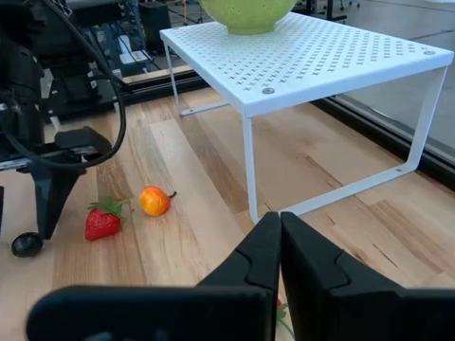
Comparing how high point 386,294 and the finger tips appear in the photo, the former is lower.
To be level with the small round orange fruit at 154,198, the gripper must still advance 0.199 m.
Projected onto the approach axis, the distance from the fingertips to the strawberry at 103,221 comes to 0.170 m.
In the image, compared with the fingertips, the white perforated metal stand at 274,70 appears higher.
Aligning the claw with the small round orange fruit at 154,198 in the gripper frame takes 0.115 m left and 0.086 m down.
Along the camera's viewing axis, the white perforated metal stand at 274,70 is 0.279 m out.
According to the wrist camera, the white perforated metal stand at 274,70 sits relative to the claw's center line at 0.043 m up.
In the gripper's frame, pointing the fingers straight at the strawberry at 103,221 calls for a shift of 0.158 m left and 0.097 m down.
